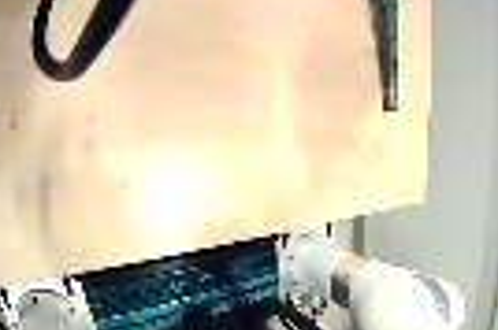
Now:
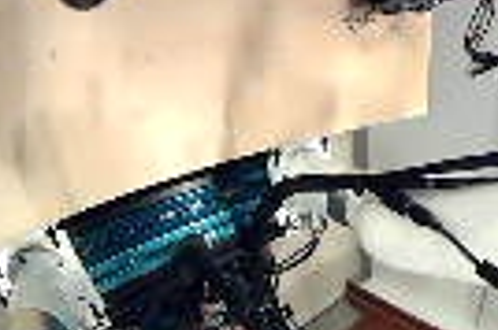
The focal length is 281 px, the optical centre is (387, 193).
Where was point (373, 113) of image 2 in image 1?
[371, 200]
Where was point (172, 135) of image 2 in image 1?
[191, 212]
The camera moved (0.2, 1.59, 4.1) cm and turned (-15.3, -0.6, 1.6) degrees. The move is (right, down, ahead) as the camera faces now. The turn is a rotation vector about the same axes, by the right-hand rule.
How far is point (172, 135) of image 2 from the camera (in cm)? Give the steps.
In image 1: (191, 212)
Lens distortion: too large to triangulate
Estimated depth ≈ 28.3 cm
